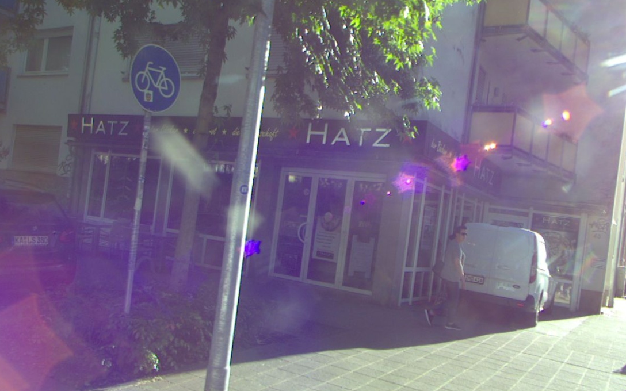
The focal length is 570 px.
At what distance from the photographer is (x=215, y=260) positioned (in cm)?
1304

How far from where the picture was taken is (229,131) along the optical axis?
12339 mm

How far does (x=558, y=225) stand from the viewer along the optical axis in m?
15.3

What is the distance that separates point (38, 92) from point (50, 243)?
1153cm

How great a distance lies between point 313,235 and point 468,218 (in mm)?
5444

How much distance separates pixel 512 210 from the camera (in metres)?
15.7

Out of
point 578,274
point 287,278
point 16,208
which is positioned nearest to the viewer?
point 16,208

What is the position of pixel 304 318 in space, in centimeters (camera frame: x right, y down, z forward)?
(-14, 186, 885)

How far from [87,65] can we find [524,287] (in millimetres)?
12637

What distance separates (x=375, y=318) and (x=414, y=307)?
231 cm

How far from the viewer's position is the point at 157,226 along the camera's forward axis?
13.9 meters

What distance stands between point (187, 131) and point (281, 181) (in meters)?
2.56

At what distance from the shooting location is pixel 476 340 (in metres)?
8.72

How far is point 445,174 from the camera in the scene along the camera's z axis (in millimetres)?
11365

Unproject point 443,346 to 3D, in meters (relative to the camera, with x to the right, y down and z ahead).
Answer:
(1.87, 2.08, 8.01)

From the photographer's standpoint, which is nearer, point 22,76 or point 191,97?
point 191,97

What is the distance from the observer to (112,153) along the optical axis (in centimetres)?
1506

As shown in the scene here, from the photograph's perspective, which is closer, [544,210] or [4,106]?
[544,210]

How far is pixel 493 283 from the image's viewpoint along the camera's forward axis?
10945 mm

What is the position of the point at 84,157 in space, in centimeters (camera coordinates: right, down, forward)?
(-630, -99, 1566)

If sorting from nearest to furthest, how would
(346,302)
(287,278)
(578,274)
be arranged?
(346,302), (287,278), (578,274)

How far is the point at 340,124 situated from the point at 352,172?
1.07 meters

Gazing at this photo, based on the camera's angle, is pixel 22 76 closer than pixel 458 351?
No
